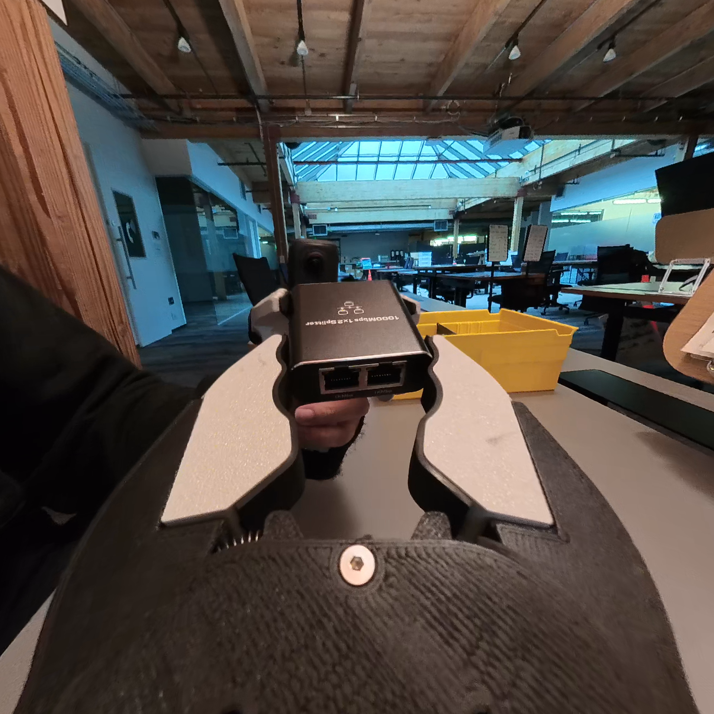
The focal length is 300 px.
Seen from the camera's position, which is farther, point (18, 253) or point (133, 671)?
point (18, 253)

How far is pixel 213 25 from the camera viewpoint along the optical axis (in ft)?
10.333

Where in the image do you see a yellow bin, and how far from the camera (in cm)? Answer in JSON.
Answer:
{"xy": [502, 348], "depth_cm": 43.8}

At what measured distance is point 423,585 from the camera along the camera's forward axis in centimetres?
4.8

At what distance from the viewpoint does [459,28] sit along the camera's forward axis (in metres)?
3.366

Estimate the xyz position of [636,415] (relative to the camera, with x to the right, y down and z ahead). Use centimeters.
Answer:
(37.1, 7.8, 39.9)

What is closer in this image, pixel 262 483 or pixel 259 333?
pixel 262 483

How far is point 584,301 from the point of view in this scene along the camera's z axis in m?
1.963

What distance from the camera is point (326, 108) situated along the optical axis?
4548 mm

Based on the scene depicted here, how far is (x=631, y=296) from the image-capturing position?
1566 millimetres

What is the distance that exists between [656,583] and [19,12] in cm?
120.3

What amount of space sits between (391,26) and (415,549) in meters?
4.878

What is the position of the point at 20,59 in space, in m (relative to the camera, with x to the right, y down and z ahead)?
(-0.628, -0.556, 0.560)

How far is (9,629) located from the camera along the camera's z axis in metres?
0.235

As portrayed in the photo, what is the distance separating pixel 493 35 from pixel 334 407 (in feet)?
17.177

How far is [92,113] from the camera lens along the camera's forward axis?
3520mm

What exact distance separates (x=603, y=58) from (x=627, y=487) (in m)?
5.720

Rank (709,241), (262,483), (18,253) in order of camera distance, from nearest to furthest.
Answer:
1. (262,483)
2. (18,253)
3. (709,241)
